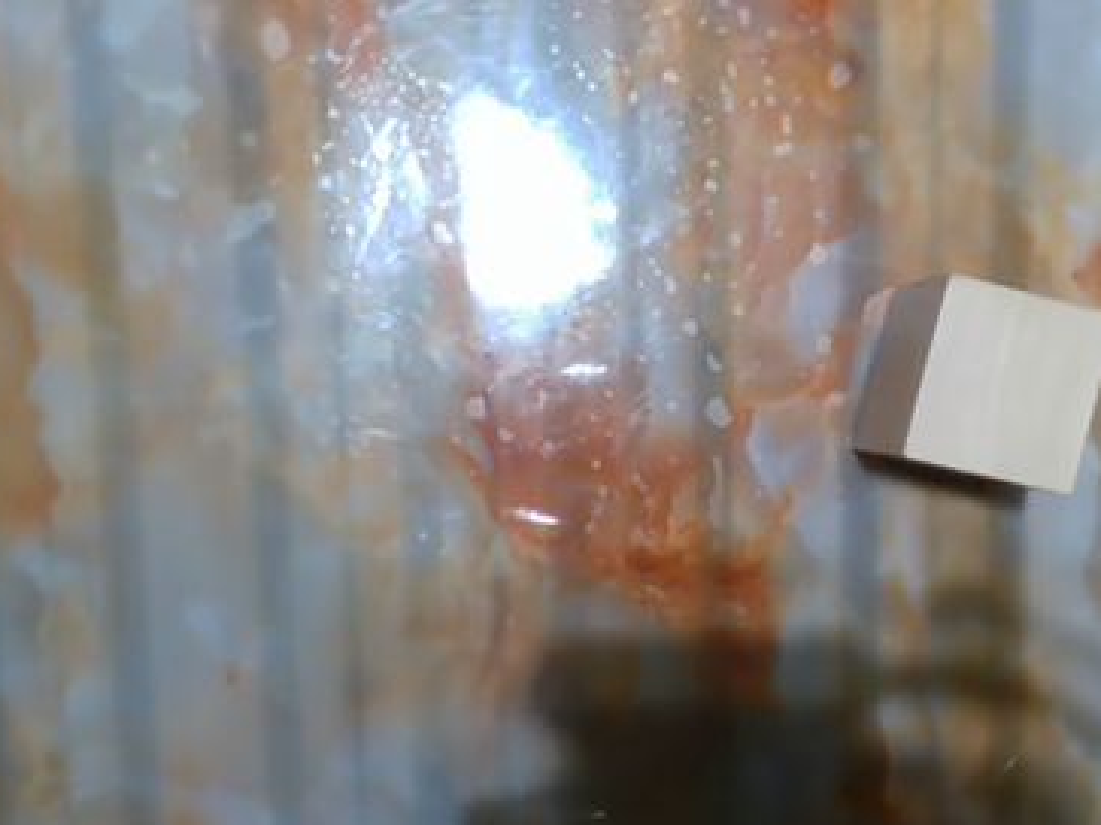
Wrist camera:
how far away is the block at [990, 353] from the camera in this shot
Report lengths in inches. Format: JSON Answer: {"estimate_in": 14.6}
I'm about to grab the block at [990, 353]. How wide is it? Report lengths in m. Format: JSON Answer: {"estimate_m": 0.063}
